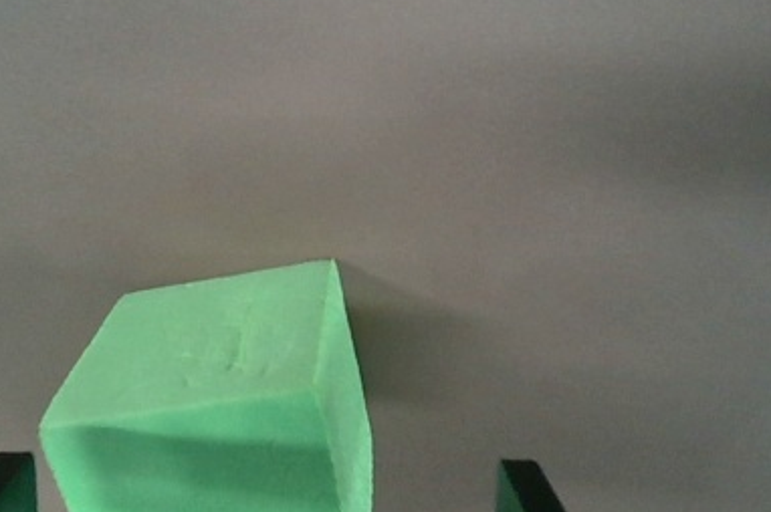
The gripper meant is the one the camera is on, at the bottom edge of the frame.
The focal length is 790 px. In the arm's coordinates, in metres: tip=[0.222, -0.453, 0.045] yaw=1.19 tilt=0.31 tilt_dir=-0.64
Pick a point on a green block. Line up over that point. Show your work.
Green block: at (210, 446)
Spot straight below the gripper: (268, 497)
Gap right in the image ≈ -0.010 m
Gap up in the image ≈ 0.017 m
Image right, in the arm's axes = (cos(yaw), sin(yaw)) = (cos(1.19), sin(1.19)) = (0.372, 0.928)
Image up, in the arm's axes = (-sin(yaw), cos(yaw)) = (-0.928, 0.372)
Move = gap right · image right + gap up · image up = -0.010 · (0.372, 0.928) + 0.017 · (-0.928, 0.372) = (-0.019, -0.003) m
Goal = tip + move = (0.222, -0.453) + (-0.019, -0.003) = (0.203, -0.456) m
Length of the move = √((-0.019)² + (-0.003)²) = 0.019 m
Already lined up (within 0.02 m)? 0.019 < 0.02, so yes
